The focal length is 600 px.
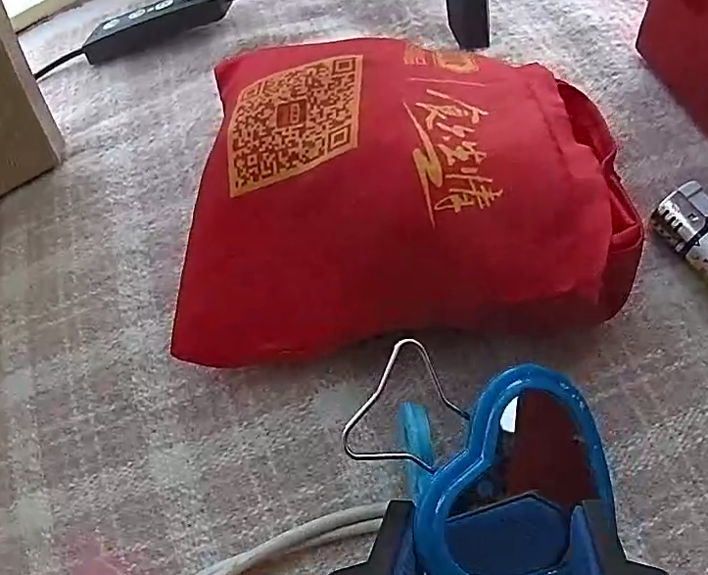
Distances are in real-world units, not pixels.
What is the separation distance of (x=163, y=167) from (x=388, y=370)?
0.113 m

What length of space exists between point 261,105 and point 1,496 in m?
0.134

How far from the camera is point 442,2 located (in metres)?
0.229

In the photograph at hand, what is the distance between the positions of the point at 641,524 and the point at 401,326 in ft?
0.249

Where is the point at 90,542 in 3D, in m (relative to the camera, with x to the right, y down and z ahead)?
(-0.075, 0.064, 0.142)

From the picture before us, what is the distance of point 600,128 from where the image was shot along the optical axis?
0.156 meters

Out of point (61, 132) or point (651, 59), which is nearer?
point (651, 59)

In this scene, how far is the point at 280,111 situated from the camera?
0.148m

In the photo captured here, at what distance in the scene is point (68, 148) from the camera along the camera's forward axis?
0.722 feet

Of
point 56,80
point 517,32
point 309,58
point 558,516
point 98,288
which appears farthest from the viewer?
point 56,80

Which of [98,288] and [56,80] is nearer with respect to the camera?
[98,288]

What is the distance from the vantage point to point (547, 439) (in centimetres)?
11.5

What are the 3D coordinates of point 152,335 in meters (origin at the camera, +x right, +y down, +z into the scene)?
(-0.060, 0.012, 0.170)

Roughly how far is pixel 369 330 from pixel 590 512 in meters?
0.066

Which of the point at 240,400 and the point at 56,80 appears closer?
the point at 240,400

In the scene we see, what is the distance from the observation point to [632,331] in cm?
15.0

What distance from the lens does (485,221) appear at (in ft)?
0.413

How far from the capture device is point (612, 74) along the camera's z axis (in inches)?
7.98

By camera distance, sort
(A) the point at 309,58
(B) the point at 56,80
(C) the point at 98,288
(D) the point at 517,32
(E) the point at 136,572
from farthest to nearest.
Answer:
(B) the point at 56,80, (D) the point at 517,32, (C) the point at 98,288, (A) the point at 309,58, (E) the point at 136,572

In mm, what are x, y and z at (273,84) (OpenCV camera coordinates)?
(-23, -54, 154)

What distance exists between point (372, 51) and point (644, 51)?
115 millimetres

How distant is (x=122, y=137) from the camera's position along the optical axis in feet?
0.711

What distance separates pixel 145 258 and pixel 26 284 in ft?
0.161
